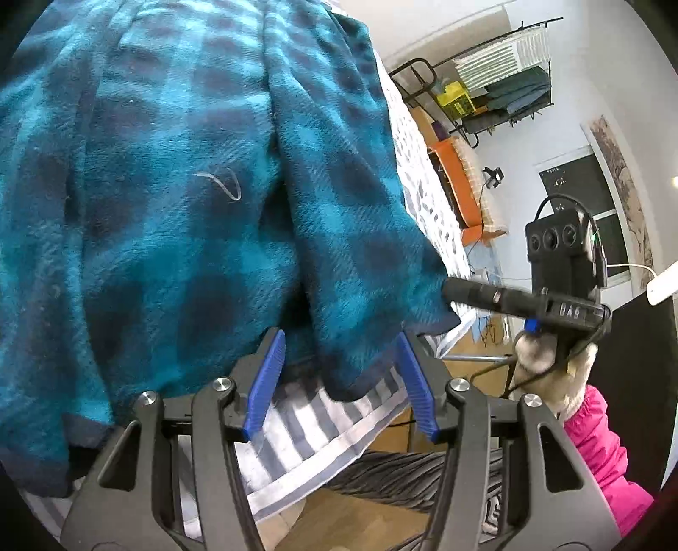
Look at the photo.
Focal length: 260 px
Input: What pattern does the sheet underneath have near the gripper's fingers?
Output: Grey and white stripes
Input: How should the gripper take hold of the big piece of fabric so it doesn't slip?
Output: Pinch a raised fold firmly
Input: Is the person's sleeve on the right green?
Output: No, the sleeve is bright pink.
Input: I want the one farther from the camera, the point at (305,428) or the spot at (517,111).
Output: The spot at (517,111)
